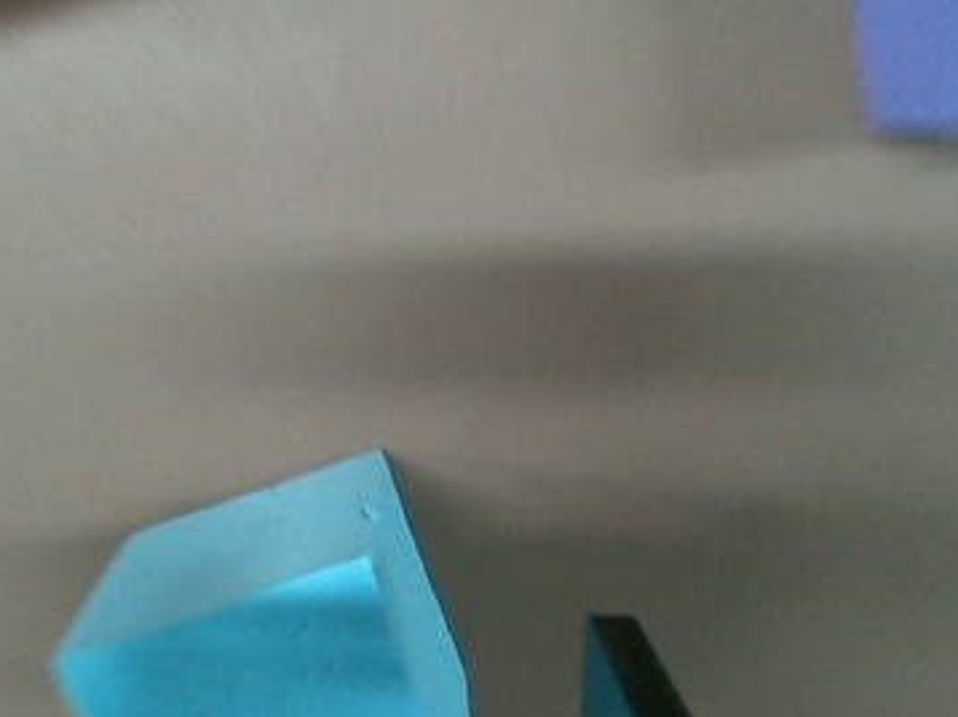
EE vertical move in image to aim at the block at (258, 670) = Down.
the block at (258, 670) lateral offset = Left by 7 mm.
the block at (258, 670) distance along gripper axis = 21 mm.
